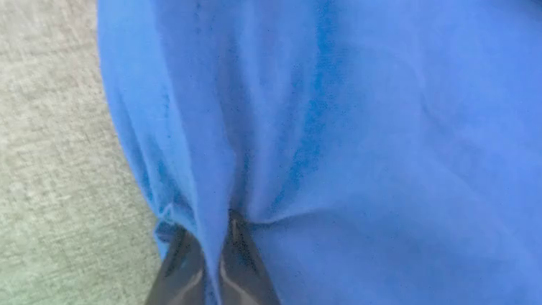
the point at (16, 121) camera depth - 2.8 inches
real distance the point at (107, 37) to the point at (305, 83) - 1.9 inches
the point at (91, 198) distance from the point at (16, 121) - 0.9 inches
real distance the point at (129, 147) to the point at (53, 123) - 0.7 inches
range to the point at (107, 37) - 3.0 inches
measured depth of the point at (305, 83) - 3.6 inches
